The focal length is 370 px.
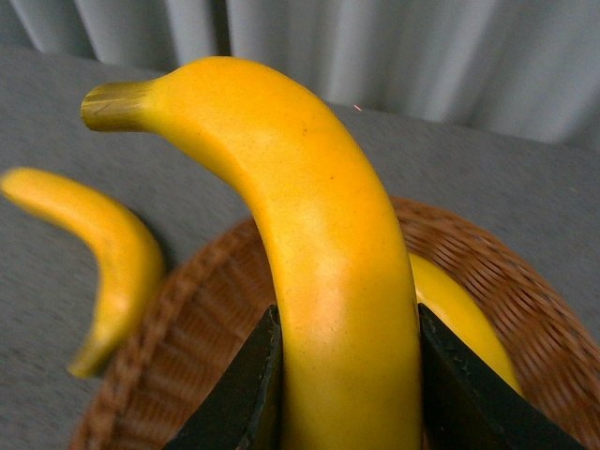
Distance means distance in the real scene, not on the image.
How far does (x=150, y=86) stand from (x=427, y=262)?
207 millimetres

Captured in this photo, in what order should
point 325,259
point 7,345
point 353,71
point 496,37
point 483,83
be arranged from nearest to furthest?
point 325,259 < point 7,345 < point 496,37 < point 483,83 < point 353,71

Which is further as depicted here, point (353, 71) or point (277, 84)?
point (353, 71)

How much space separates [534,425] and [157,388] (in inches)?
6.91

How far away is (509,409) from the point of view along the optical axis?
0.063 meters

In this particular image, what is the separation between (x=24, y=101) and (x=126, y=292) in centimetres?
33.6

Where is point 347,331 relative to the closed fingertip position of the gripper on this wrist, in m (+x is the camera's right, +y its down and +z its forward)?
(0.002, -0.002, -0.023)

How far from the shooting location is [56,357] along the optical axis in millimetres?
251

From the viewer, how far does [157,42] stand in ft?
1.458

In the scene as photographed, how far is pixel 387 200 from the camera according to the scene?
3.61 inches

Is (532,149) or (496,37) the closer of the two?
(496,37)

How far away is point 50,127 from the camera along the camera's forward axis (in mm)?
400

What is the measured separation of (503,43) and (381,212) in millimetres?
355

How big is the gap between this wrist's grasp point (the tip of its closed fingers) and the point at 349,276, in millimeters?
25

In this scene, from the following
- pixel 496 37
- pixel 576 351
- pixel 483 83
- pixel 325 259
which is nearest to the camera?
pixel 325 259

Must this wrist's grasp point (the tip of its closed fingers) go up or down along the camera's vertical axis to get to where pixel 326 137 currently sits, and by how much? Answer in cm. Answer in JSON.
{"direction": "up", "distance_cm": 4.5}

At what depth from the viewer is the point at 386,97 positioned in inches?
16.73

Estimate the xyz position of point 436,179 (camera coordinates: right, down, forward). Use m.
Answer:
(0.134, -0.050, 0.368)

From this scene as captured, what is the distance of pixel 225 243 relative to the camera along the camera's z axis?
0.773ft

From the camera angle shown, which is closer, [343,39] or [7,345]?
[7,345]

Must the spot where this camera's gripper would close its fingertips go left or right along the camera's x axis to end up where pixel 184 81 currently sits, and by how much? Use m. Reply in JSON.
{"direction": "left", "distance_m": 0.040}

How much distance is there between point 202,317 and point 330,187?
15.4 centimetres

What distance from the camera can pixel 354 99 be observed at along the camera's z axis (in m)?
0.436

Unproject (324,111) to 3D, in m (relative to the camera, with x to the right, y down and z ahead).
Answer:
(0.006, -0.031, 0.097)

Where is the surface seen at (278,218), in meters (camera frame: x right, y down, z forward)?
(-0.005, -0.003, 0.087)

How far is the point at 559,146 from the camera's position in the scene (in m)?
0.417

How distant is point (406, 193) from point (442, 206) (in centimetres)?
3.5
